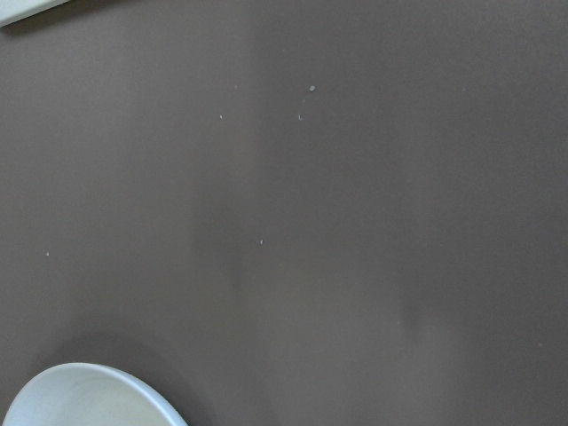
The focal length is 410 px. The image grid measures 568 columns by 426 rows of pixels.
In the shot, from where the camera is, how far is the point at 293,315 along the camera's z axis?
0.236 meters

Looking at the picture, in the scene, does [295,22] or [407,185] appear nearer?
[407,185]

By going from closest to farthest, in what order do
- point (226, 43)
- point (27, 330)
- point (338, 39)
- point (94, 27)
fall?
1. point (338, 39)
2. point (226, 43)
3. point (94, 27)
4. point (27, 330)

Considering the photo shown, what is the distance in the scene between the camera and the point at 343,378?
0.735ft

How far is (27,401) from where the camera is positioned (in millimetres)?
294

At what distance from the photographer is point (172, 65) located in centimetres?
27.2

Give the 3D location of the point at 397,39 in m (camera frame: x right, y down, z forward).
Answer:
(0.058, -0.089, 0.213)

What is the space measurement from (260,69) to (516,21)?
13.4 cm

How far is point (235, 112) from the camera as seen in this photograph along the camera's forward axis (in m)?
0.252

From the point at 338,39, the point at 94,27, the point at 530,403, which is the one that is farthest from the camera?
the point at 94,27

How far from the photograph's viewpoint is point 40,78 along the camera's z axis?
32.6cm

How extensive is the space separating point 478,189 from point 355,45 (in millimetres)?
99

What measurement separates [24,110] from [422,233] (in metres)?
0.322

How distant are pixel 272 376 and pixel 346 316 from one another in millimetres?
60

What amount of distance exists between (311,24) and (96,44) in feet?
0.553

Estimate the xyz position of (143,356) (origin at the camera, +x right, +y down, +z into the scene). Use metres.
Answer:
(-0.098, 0.100, 0.282)

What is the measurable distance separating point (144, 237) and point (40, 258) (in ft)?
0.355

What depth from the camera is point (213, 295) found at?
0.848 ft

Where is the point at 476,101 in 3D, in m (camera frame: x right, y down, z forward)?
(0.092, -0.053, 0.198)

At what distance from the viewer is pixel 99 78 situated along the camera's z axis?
0.299m

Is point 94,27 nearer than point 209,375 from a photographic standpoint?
No

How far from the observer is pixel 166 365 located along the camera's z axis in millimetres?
274

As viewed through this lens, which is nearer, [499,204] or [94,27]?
[499,204]
